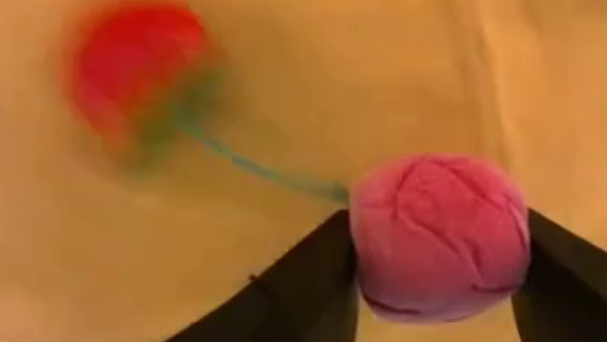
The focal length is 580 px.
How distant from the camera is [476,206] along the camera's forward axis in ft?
0.282

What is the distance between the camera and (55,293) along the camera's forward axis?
11.4 centimetres

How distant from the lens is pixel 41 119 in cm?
10.3

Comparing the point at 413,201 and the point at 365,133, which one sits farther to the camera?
the point at 365,133

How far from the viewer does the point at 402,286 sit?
0.088 meters

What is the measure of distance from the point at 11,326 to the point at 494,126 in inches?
3.93

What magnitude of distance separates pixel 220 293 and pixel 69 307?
28 millimetres

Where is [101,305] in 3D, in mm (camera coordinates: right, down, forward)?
(-38, 25, 116)

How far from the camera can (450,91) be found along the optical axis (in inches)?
4.24

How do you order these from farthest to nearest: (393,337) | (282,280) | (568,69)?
(393,337), (568,69), (282,280)

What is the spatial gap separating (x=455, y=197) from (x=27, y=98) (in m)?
0.073

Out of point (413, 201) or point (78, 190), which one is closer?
point (413, 201)

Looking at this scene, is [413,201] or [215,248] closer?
[413,201]

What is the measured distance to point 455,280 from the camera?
86mm

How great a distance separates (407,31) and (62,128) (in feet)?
0.207

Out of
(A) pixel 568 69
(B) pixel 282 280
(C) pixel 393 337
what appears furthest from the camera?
(C) pixel 393 337

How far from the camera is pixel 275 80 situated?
104 mm

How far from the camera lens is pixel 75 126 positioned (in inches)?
4.10

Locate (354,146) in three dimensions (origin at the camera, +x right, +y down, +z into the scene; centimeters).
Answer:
(1.0, -0.5, 10.9)

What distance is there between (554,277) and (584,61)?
49 millimetres

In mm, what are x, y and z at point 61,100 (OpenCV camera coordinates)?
(-41, -12, 102)

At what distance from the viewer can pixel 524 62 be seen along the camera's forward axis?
105 mm

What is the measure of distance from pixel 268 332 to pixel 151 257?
2.23 inches
